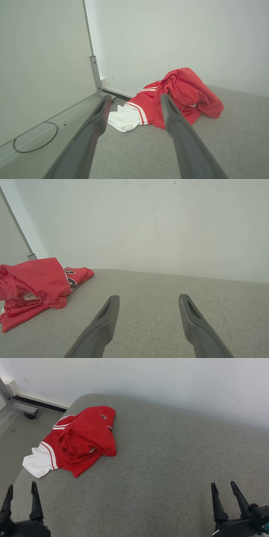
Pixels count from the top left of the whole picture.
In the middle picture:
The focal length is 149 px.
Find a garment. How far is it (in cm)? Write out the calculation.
Pixel: (29, 287)
Edges: (19, 264), (39, 313)
Size in the image = √((39 - 19)² + (313 - 264)²) = 53 px
Physical size ≈ 12.4 cm
Distance = focal length · physical size / size in the image = 149 · 12.4 / 53 = 34.9 cm
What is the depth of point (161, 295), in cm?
32.8
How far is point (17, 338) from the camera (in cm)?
29.2
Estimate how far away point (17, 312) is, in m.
0.339
